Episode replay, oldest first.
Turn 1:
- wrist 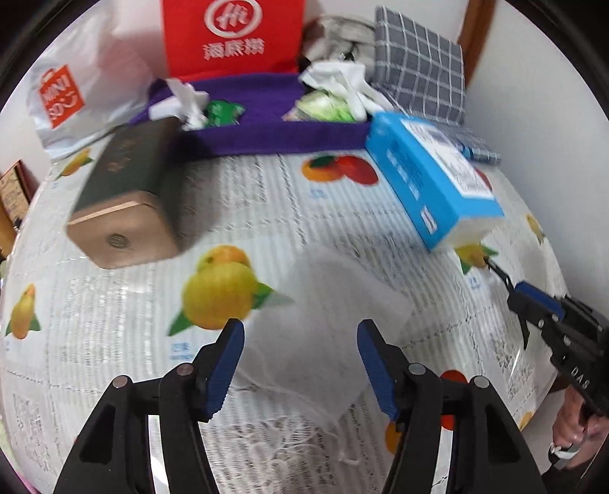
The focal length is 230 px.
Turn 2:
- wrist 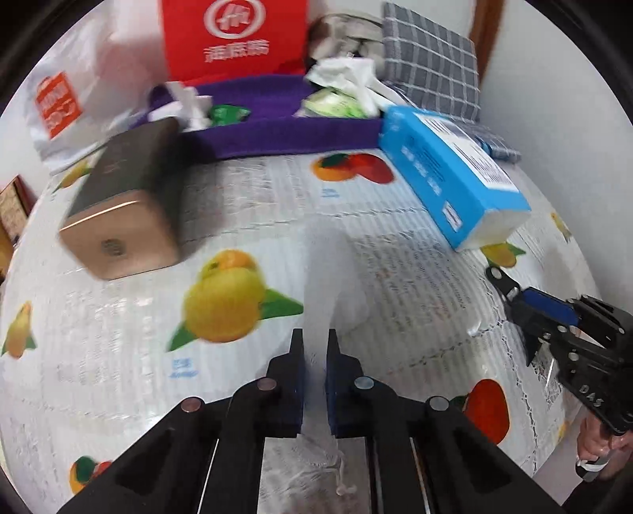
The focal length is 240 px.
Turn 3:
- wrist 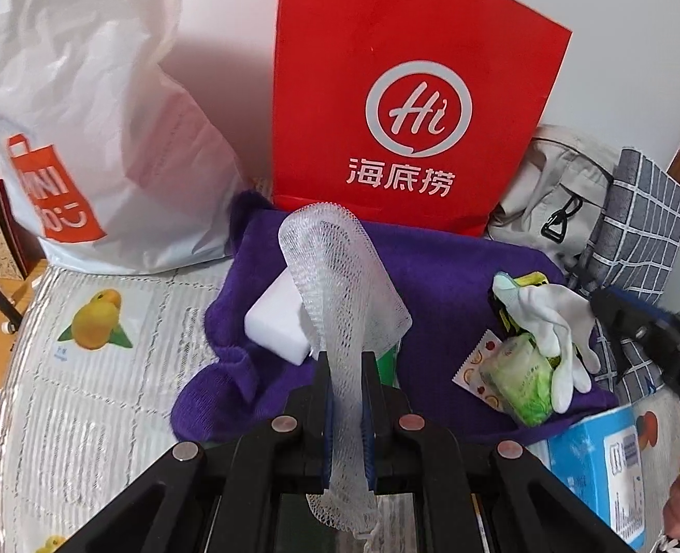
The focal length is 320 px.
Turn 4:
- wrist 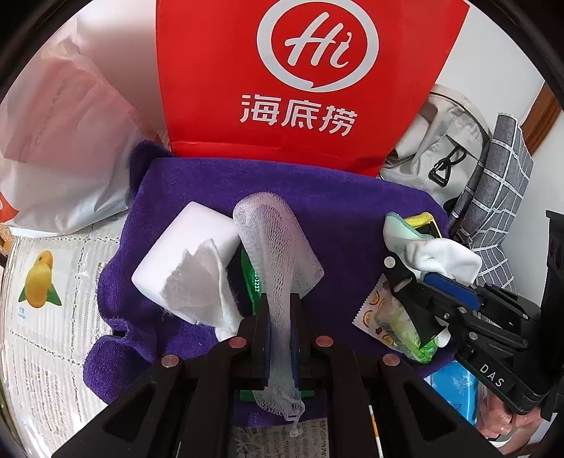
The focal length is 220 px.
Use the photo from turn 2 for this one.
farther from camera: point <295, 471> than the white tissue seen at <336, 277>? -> nope
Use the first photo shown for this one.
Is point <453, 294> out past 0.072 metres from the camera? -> yep
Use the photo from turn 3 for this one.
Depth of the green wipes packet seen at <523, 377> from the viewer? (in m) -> 0.229
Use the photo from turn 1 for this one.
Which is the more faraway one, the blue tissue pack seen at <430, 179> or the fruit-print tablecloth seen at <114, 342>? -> blue tissue pack
